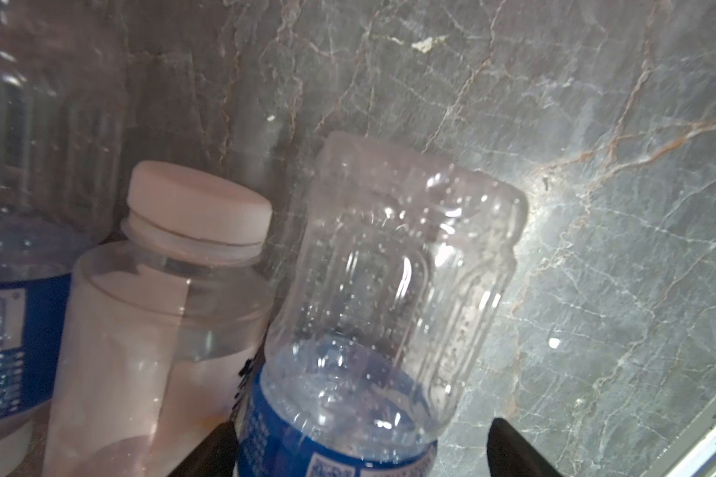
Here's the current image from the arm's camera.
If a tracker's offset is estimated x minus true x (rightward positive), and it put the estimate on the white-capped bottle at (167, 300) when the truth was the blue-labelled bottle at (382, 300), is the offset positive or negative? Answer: negative
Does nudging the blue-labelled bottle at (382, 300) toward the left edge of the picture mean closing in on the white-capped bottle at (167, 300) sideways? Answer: yes
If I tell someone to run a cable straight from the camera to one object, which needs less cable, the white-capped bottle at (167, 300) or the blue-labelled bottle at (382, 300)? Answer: the white-capped bottle
